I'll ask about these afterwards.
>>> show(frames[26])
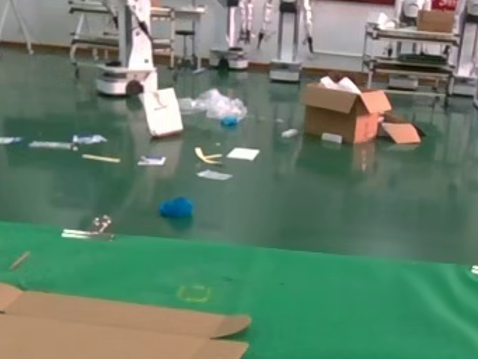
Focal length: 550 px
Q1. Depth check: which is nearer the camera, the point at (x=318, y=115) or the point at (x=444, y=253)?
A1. point at (x=444, y=253)

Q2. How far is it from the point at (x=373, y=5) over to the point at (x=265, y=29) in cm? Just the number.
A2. 131

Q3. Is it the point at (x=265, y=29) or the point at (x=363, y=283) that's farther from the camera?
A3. point at (x=265, y=29)

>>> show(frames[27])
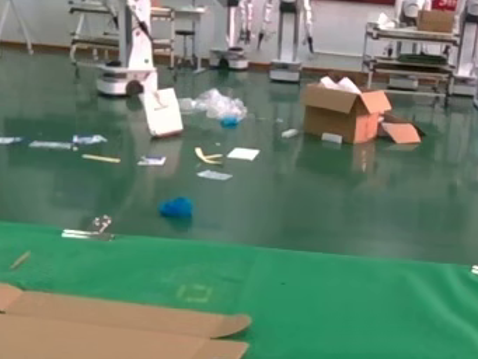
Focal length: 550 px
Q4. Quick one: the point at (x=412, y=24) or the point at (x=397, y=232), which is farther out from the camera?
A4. point at (x=412, y=24)

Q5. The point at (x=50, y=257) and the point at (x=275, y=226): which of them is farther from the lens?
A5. point at (x=275, y=226)

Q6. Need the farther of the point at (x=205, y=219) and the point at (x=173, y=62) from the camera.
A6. point at (x=173, y=62)

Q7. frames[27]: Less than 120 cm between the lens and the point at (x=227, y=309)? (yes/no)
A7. Yes

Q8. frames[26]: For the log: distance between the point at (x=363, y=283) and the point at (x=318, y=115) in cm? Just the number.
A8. 383

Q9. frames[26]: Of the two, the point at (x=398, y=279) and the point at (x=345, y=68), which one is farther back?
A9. point at (x=345, y=68)

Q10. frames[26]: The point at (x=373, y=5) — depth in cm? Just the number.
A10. 630

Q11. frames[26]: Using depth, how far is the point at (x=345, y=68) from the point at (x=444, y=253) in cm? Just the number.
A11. 428

